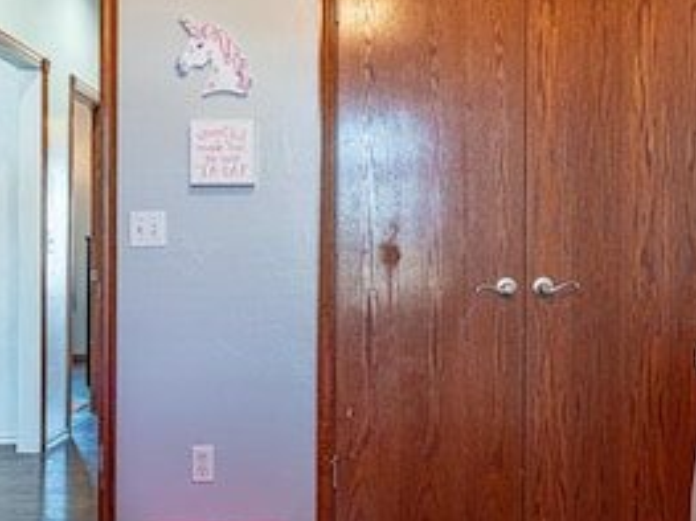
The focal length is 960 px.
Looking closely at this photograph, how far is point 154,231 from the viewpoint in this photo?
9.47 ft

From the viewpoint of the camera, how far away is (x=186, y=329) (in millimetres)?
2902

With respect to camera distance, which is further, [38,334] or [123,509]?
[38,334]

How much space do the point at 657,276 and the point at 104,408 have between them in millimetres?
1736

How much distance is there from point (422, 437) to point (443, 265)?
20.8 inches

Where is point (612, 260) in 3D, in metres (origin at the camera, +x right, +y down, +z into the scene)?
(0.80, 0.00, 2.99)

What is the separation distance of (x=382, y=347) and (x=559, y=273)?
0.59 metres

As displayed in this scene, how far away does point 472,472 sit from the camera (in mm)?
2965

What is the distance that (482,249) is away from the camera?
2.96 m

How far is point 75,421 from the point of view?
572cm

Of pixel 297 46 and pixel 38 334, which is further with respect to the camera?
pixel 38 334

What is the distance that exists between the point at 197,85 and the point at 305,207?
0.49 m

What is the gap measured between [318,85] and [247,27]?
28 centimetres

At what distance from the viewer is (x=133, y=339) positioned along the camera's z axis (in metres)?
2.89

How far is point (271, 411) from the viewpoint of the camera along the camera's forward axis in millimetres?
2923

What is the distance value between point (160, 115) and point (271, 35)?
1.36 ft

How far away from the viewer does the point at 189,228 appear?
290 cm

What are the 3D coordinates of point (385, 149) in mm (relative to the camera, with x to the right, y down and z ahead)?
(108, -340, 2935)

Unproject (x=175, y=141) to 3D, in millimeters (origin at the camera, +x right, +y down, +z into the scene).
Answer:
(-526, -362, 2883)

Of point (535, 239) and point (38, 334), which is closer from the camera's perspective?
point (535, 239)

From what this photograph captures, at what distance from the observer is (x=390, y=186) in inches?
116
